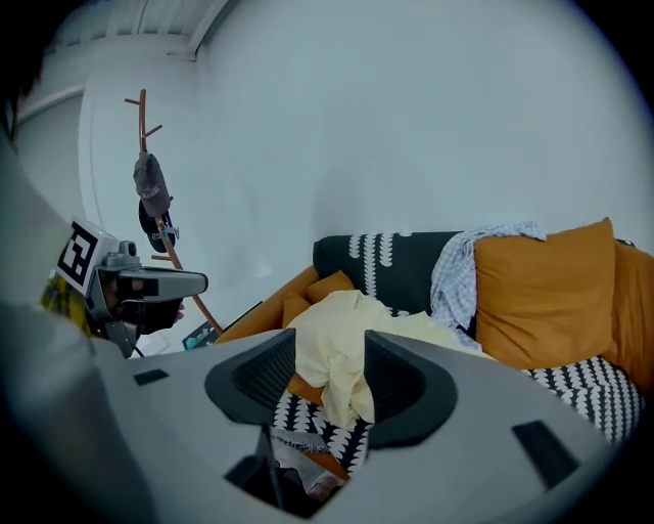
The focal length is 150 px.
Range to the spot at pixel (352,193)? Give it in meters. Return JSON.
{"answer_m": 0.574}
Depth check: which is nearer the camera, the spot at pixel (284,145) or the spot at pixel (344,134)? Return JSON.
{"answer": "spot at pixel (344,134)"}
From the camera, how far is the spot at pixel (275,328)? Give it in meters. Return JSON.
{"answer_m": 0.492}
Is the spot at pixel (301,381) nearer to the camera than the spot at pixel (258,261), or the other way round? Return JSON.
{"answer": "spot at pixel (301,381)"}
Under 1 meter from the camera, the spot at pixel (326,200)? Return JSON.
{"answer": true}
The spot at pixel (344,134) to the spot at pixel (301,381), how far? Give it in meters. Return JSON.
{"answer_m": 0.743}
